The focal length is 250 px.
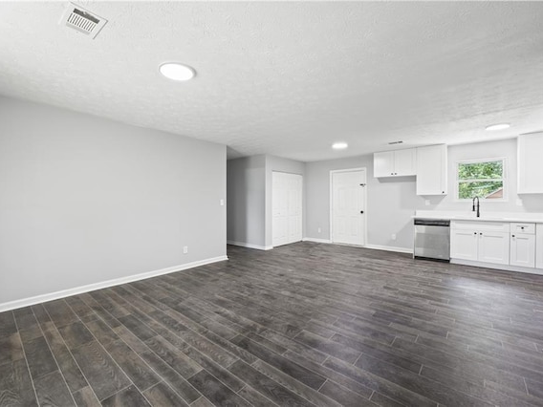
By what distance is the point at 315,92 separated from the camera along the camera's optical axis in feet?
8.78

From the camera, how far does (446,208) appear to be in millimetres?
5479

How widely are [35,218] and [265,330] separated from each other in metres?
3.04

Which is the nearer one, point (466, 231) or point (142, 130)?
point (142, 130)

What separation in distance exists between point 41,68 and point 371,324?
12.9 feet

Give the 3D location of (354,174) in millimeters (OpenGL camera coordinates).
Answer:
(2268, 806, -6891)

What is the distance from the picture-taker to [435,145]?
529 cm

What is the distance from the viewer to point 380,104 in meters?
3.03

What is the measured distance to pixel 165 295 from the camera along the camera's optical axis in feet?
10.5

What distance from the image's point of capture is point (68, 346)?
2081 mm

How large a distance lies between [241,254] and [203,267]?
1.26 m

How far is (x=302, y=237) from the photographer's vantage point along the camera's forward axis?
775cm

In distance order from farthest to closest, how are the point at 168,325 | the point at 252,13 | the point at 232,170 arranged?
the point at 232,170 > the point at 168,325 > the point at 252,13

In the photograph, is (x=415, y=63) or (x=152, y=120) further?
(x=152, y=120)

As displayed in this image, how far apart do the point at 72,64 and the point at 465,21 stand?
3002mm

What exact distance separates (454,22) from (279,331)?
274cm

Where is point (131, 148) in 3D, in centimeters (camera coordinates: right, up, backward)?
(-218, 85, -376)

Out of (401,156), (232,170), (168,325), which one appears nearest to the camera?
(168,325)

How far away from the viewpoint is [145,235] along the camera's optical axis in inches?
155

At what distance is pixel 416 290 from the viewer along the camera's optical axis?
11.3 feet

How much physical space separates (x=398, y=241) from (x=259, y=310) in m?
4.64

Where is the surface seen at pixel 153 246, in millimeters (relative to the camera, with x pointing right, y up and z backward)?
(-1975, -724, -4044)

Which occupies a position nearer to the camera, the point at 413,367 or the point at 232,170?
the point at 413,367
